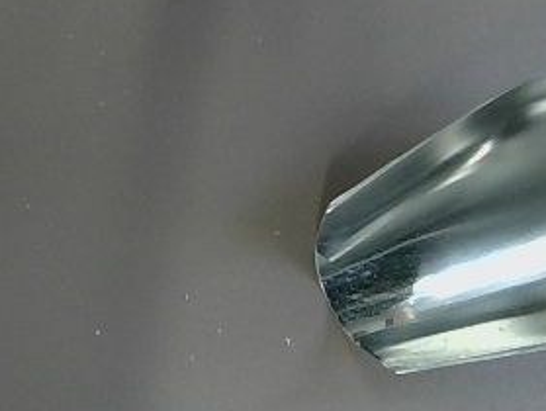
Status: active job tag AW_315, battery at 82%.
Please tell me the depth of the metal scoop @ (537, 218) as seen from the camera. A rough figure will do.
343 mm
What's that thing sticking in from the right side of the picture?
A shiny, curved piece of metal
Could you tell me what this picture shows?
A shiny, curved metal object reaches in from the right over a plain grey surface with a few tiny pale specks.
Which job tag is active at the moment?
The active job tag is AW_315.
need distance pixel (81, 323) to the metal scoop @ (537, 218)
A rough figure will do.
181 mm
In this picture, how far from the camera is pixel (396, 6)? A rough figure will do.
363 mm
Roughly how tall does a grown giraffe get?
About 5 metres
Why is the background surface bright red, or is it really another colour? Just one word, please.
Grey
